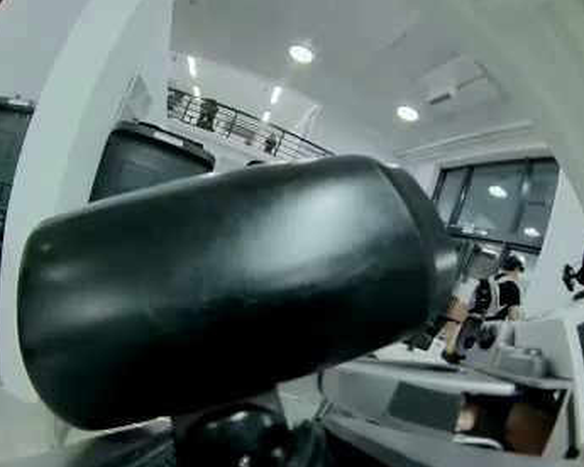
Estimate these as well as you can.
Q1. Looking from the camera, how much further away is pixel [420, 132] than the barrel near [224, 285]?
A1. 6.50 m

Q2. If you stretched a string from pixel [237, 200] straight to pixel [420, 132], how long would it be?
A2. 7.82 m

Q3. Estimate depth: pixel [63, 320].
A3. 0.06 m

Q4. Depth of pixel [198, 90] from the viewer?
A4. 6.03 m

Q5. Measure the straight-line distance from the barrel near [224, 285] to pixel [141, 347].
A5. 0.03 m

